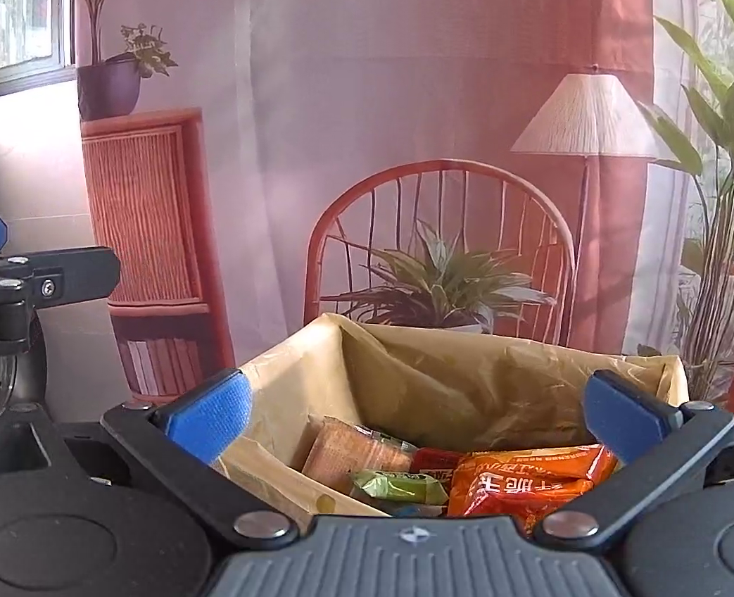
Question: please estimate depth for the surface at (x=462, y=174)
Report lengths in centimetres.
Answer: 70.9 cm

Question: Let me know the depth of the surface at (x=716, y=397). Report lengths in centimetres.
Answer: 88.3 cm

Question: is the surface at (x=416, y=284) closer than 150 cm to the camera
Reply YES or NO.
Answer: YES

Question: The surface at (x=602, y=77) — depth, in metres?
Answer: 0.648 m

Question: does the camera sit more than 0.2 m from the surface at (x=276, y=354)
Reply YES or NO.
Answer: YES

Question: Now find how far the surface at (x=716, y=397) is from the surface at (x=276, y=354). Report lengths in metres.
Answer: 0.922 m

